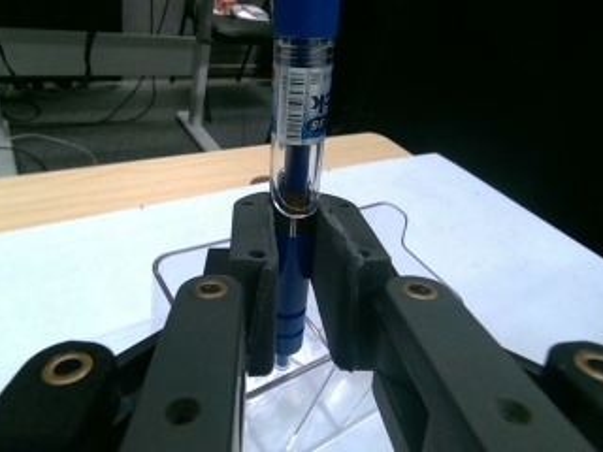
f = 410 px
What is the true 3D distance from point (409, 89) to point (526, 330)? Around 850 millimetres
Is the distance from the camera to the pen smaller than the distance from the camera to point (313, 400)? Yes
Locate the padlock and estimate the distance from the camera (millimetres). Not in view
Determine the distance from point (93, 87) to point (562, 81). Around 1870 millimetres
